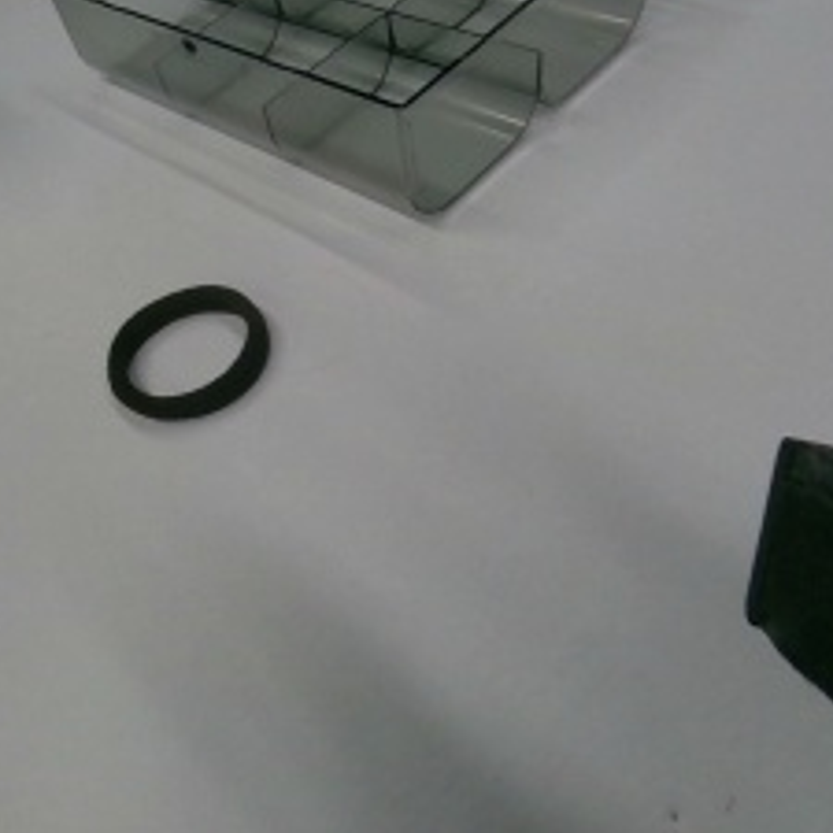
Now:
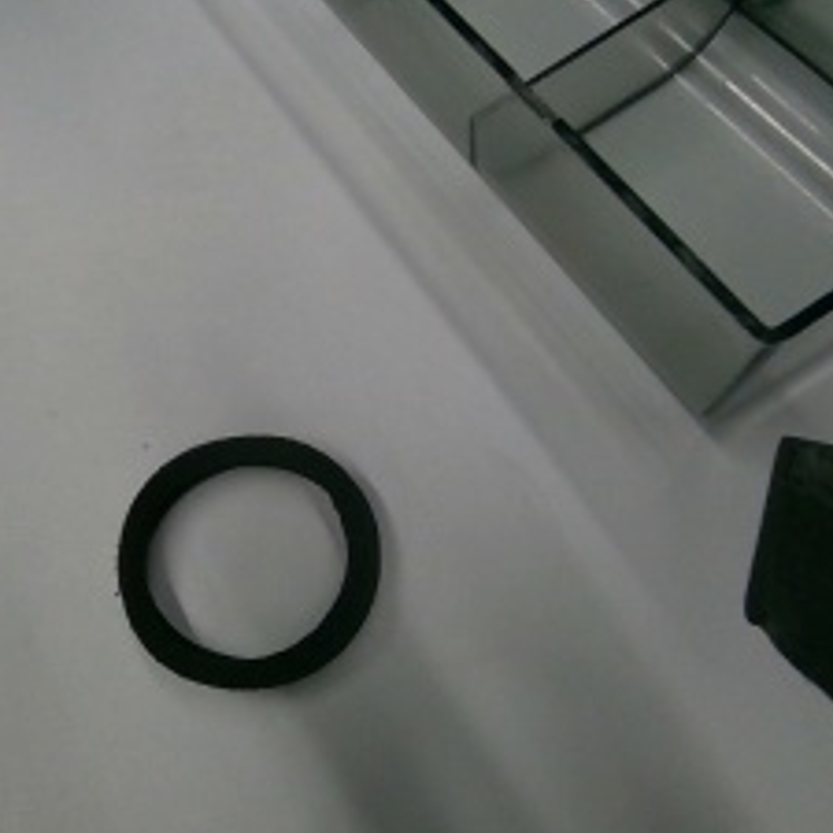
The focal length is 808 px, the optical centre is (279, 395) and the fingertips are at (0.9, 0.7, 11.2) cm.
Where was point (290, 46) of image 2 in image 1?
[163, 136]
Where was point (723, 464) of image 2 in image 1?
[445, 239]
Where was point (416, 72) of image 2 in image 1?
[234, 108]
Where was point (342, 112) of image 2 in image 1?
[200, 155]
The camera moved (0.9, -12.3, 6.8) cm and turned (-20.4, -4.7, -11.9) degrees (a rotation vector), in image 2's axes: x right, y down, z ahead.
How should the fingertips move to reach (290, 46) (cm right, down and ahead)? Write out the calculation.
In image 1: (163, 136)
Lens distortion: small
Corrected for the turn = (163, 136) rotated by (20.4, 4.7, 11.9) degrees = (314, -252)
Shift in y = -252 - 46 = -298 px
Pixels from centre = -252 - 395 = -647 px
Depth = (focal length × move down - pixels from centre × move ahead) / shift = (808 × (-12.3) - (-647) × 6.8) / (-298) = (-9938.4 - (-4399.6)) / (-298) = -5538.8 / (-298) = 18.6 cm
Right of the camera = (x - centre x) × depth / focal length = (290 - 279) × 18.6 / 808 = 0.3 cm
Down from the camera = (y - centre y) × depth / focal length = (46 - 395) × 18.6 / 808 = -8.0 cm
From the fingertips = (right, down, depth) - fingertips = (0.3, -8.0, 18.6) - (0.9, 0.7, 11.2) = (-0.6, -8.7, 7.4) cm
Between the fingers? no
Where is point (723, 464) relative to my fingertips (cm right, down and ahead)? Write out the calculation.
In image 1: (445, 239)
Lens distortion: small
Corrected for the turn = (445, 239) rotated by (20.4, 4.7, 11.9) degrees = (611, -48)
Shift in y = -48 - 464 = -512 px
Pixels from centre = -48 - 395 = -443 px
Depth = (focal length × move down - pixels from centre × move ahead) / shift = (808 × (-12.3) - (-443) × 6.8) / (-512) = (-9938.4 - (-3012.4)) / (-512) = -6926 / (-512) = 13.5 cm
Right of the camera = (x - centre x) × depth / focal length = (723 - 279) × 13.5 / 808 = 7.4 cm
Down from the camera = (y - centre y) × depth / focal length = (464 - 395) × 13.5 / 808 = 1.2 cm
From the fingertips = (right, down, depth) - fingertips = (7.4, 1.2, 13.5) - (0.9, 0.7, 11.2) = (6.5, 0.5, 2.3) cm
Between the fingers? no
